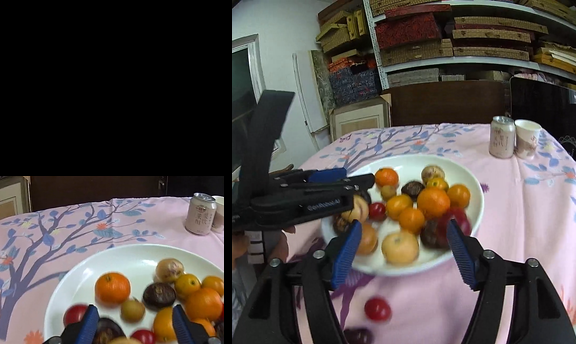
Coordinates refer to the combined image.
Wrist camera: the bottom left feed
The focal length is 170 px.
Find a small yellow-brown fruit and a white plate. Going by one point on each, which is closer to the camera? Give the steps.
Small yellow-brown fruit: pixel (133, 310), depth ~ 19.2 cm
White plate: pixel (136, 256), depth ~ 27.4 cm
Compare the depths: 19.2 < 27.4
Closer: small yellow-brown fruit
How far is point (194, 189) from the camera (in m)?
0.985
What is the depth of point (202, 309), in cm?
17.6
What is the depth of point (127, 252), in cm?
27.1
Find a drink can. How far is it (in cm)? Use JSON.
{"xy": [200, 217], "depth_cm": 35.4}
